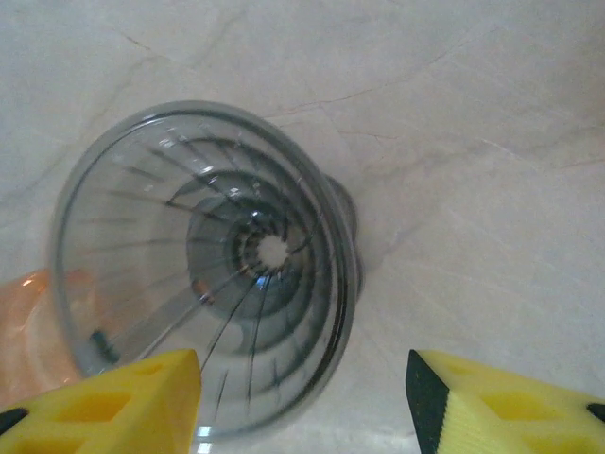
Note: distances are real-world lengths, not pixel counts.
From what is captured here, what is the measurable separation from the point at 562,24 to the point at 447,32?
4.4cm

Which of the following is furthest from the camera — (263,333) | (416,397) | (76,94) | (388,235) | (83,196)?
(76,94)

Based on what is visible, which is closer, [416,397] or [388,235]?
[416,397]

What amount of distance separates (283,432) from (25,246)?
0.199 meters

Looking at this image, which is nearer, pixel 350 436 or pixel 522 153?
pixel 522 153

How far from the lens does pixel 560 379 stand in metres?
0.158

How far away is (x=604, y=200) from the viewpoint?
151 millimetres

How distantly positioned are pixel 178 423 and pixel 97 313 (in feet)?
0.241

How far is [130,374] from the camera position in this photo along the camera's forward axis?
0.251ft

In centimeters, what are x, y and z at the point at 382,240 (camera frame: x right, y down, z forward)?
(4.0, 0.6, 17.6)

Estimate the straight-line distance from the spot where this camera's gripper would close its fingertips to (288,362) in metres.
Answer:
0.031

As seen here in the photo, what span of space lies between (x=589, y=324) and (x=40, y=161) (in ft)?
1.007

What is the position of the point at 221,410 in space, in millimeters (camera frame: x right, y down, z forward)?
(-24, 58, 118)

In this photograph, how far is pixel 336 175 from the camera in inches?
7.13

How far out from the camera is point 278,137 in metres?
0.105

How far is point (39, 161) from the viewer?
0.762 feet

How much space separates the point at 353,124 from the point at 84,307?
13.7 centimetres

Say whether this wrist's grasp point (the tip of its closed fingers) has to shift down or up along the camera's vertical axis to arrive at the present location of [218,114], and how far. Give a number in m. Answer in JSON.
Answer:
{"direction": "up", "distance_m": 0.069}

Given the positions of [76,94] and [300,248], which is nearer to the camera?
[300,248]

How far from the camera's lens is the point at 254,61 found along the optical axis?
0.190 metres

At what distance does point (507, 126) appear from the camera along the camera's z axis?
16.0 centimetres

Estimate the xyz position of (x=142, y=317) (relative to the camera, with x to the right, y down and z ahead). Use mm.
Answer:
(-61, 35, 146)

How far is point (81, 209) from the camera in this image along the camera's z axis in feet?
0.416

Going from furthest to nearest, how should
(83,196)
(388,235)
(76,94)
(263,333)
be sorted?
1. (76,94)
2. (388,235)
3. (263,333)
4. (83,196)

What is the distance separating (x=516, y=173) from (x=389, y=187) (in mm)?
54

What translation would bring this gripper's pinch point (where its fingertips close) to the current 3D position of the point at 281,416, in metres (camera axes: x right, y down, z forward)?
(-0.006, 0.019, 0.013)

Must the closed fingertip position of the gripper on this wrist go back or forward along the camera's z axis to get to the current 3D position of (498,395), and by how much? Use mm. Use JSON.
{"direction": "back", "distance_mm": 23}
